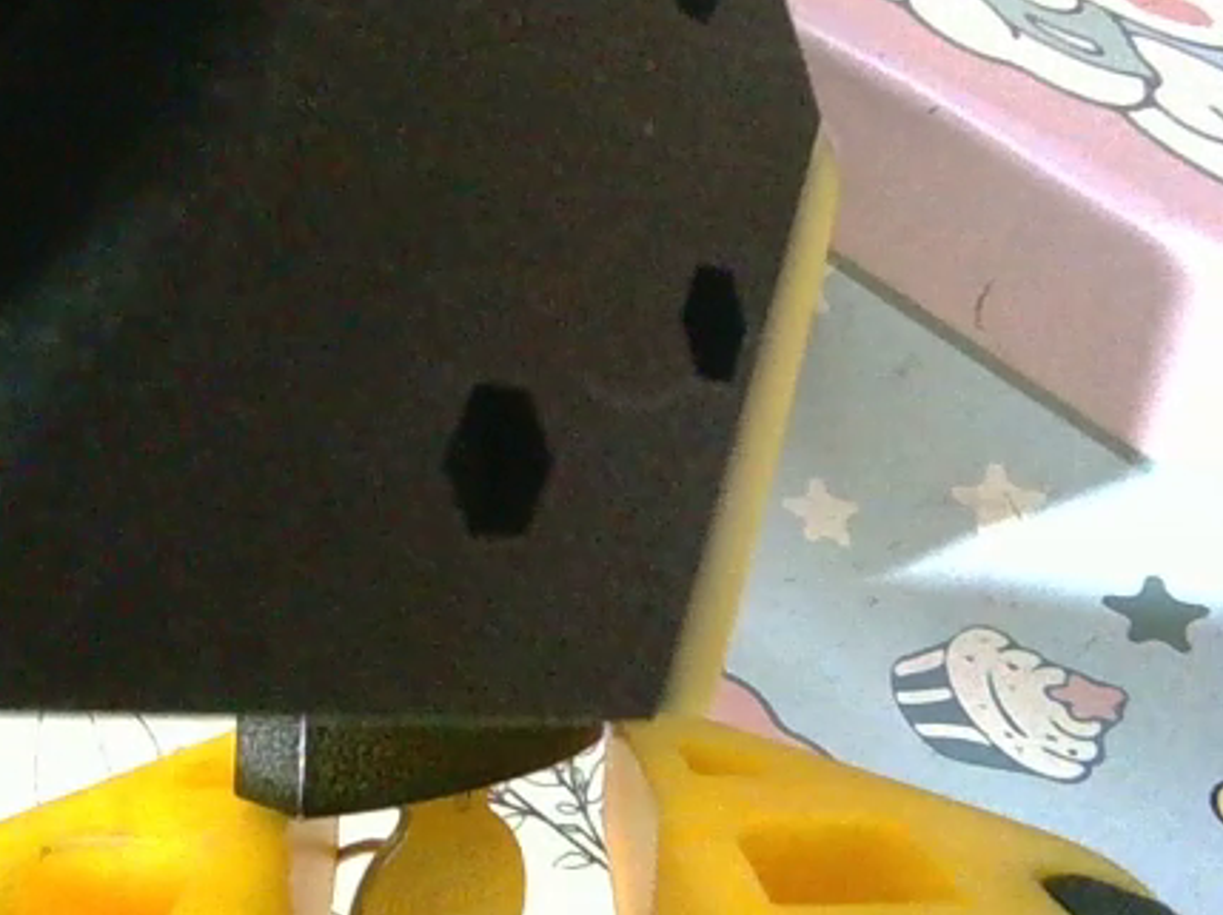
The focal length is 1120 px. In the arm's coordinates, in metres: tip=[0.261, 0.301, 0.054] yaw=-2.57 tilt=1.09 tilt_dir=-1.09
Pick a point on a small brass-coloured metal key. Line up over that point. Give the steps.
Small brass-coloured metal key: pixel (431, 902)
Where the gripper would land: (475, 768)
Offset right in the image: about -0.004 m
Offset up in the image: about -0.012 m
Image right, in the arm's axes = (cos(yaw), sin(yaw)) = (cos(-2.57), sin(-2.57)) = (-0.841, -0.541)
Image up, in the arm's axes = (-sin(yaw), cos(yaw)) = (0.541, -0.841)
Move = offset right * image right + offset up * image up = -0.004 * (-0.841, -0.541) + (-0.012) * (0.541, -0.841) = (-0.003, 0.012) m
Target = tip + move = (0.261, 0.301) + (-0.003, 0.012) = (0.258, 0.313) m
Length of the move = sqrt((-0.003)^2 + 0.012^2) = 0.012 m
Lined up to begin with (within 0.02 m)? 0.012 < 0.02, so yes
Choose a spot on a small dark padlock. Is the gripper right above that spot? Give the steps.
Small dark padlock: pixel (400, 756)
Where the gripper would land: (475, 768)
Offset right in the image: about -0.008 m
Offset up in the image: about -0.005 m
Image right, in the arm's axes = (cos(yaw), sin(yaw)) = (cos(-2.57), sin(-2.57)) = (-0.841, -0.541)
Image up, in the arm's axes = (-sin(yaw), cos(yaw)) = (0.541, -0.841)
Move = offset right * image right + offset up * image up = -0.008 * (-0.841, -0.541) + (-0.005) * (0.541, -0.841) = (0.004, 0.009) m
Target = tip + move = (0.261, 0.301) + (0.004, 0.009) = (0.265, 0.310) m
Length of the move = sqrt(0.004^2 + 0.009^2) = 0.010 m
Lined up (within 0.02 m)? 0.010 < 0.02, so yes
